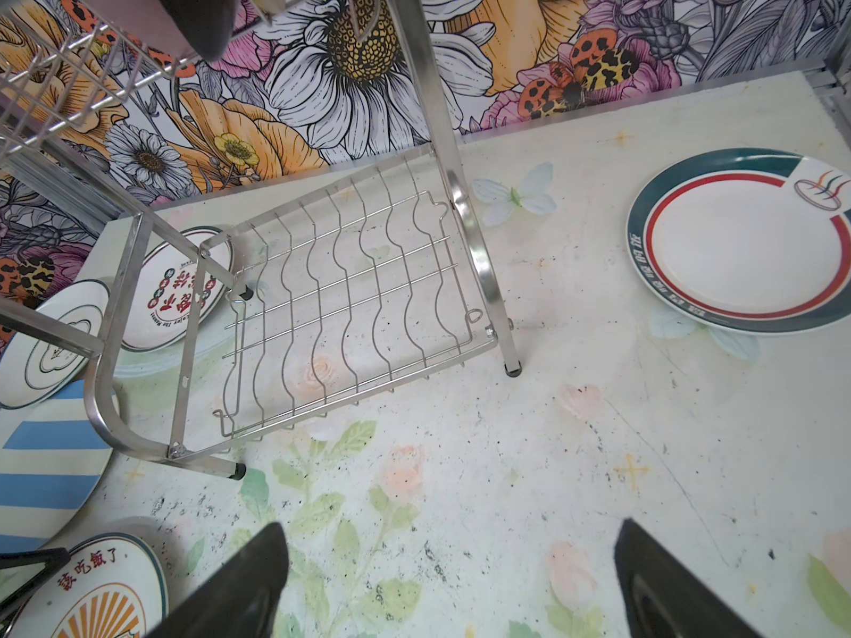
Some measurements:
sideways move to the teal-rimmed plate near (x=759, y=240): Right 0.292 m
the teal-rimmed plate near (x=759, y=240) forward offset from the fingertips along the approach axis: 0.282 m
